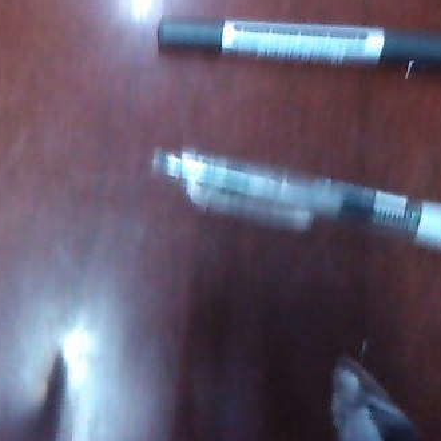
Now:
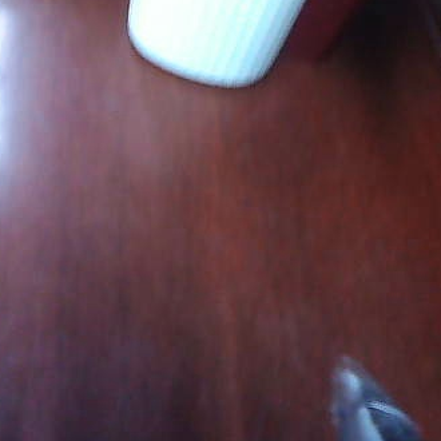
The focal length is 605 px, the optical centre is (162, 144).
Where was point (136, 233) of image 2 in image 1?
[386, 14]
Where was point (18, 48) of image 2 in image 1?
out of view
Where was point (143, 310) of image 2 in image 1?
[388, 102]
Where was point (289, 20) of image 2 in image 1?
out of view
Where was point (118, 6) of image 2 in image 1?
out of view
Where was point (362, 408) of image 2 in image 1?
on the gripper
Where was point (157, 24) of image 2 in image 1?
out of view
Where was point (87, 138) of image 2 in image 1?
out of view
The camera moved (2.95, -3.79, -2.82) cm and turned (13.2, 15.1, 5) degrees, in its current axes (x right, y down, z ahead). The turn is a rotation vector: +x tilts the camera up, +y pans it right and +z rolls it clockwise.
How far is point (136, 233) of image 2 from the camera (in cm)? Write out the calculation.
Same point in image 1: (386, 14)
Lens distortion: small
Corrected for the turn = (386, 14) rotated by (-13.2, -15.1, -5) degrees = (209, 148)
Shift in y = 148 − 233 = -85 px
Pixels from centre = 148 − 144 = 4 px
Depth = (focal length × move down − pixels from centre × move ahead) / shift = (605 × (-3.79) − 4 × (-2.82)) / (-85) = (-2292.95 − (-11.28)) / (-85) = -2281.67 / (-85) = 26.8 cm
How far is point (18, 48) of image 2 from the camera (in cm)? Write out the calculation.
Same point in image 1: out of view, so can't triangulate
Depth by eye ≈ 31.5 cm
